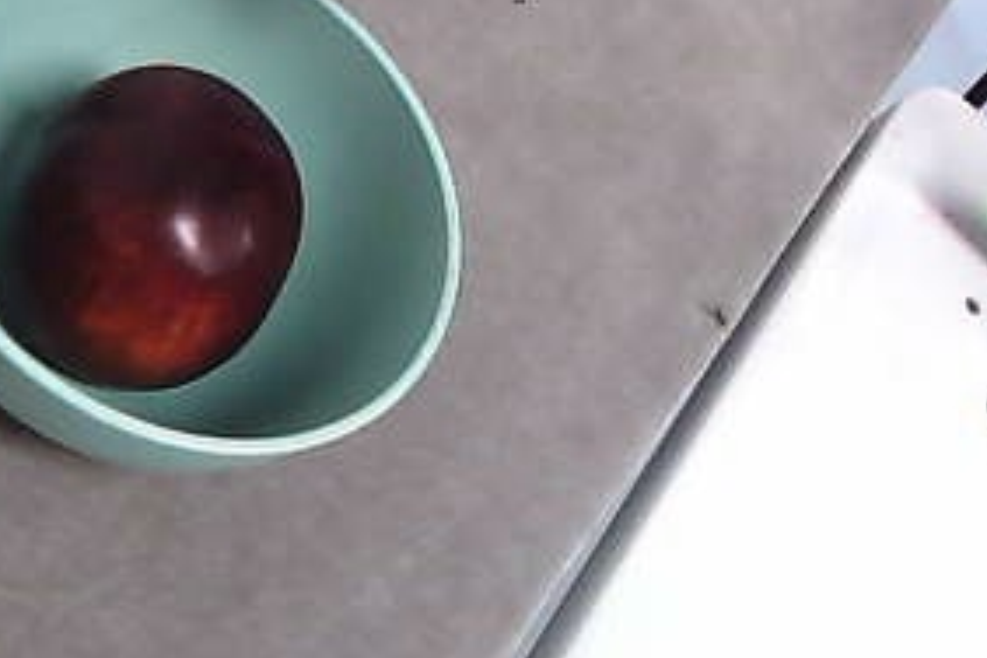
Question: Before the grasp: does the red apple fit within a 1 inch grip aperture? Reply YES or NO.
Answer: NO

